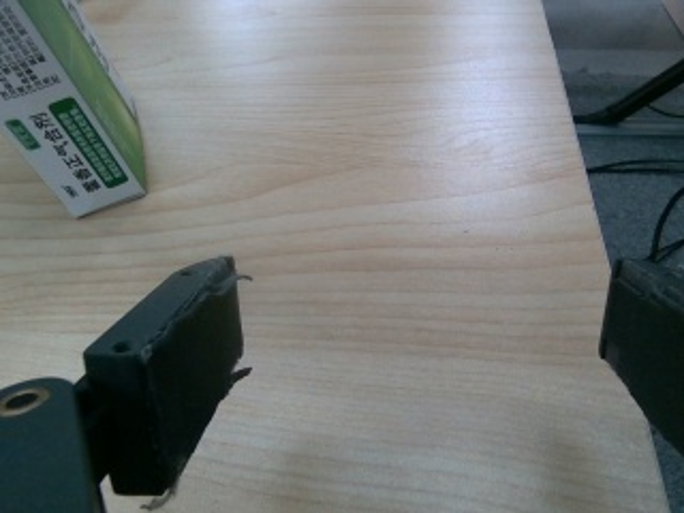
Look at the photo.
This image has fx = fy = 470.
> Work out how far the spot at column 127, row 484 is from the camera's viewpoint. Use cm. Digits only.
7.0
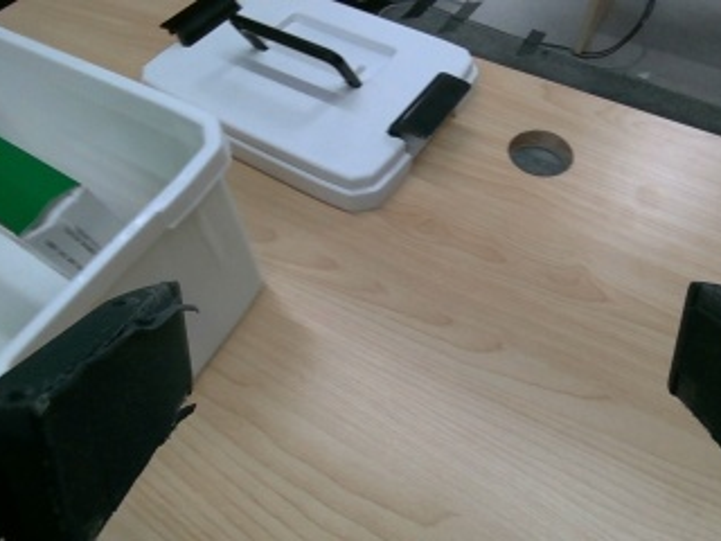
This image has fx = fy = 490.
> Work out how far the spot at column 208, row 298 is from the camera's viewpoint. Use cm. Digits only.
26.3
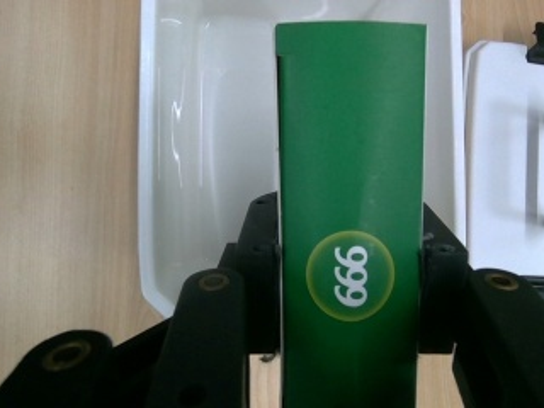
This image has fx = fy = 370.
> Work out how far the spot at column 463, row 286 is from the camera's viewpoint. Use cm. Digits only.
7.4
